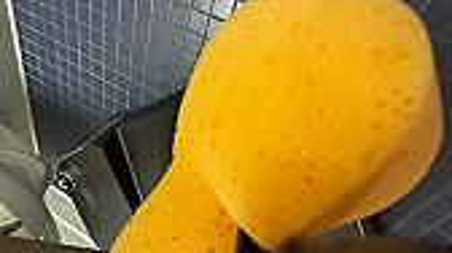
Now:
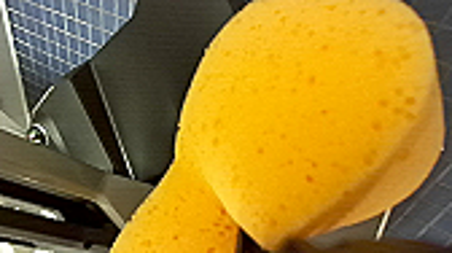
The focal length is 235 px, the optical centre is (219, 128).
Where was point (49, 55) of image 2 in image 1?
[60, 81]
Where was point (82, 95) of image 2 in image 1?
[110, 160]
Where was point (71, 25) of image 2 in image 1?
[84, 58]
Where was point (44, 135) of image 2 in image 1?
[71, 183]
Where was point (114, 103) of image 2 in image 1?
[136, 167]
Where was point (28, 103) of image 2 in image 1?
[33, 118]
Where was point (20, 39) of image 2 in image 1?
[30, 63]
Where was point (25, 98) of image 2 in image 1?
[31, 113]
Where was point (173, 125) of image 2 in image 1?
hidden
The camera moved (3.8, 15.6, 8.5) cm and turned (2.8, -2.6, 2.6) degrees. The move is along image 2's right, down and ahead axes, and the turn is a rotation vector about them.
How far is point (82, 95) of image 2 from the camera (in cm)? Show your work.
Match in image 1: (110, 160)
Lens distortion: small
With the camera's turn undone = (110, 160) rotated by (-2.8, 2.6, -2.6) degrees = (124, 176)
Disparity in y = 176 - 95 = 81 px
Pixels from centre = 176 - 128 = 48 px
Depth = (focal length · move down - pixels from centre · move ahead) / disparity = (235 · 15.6 - 48 · 8.5) / 81 = (3666 - 408) / 81 = 3258 / 81 = 40.2 cm
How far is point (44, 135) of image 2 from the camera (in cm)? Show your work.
Match in image 1: (71, 183)
Lens distortion: small
With the camera's turn undone = (71, 183) rotated by (-2.8, 2.6, -2.6) degrees = (86, 200)
Disparity in y = 200 - 135 = 65 px
Pixels from centre = 200 - 128 = 72 px
Depth = (focal length · move down - pixels from centre · move ahead) / disparity = (235 · 15.6 - 72 · 8.5) / 65 = (3666 - 612) / 65 = 3054 / 65 = 47.0 cm
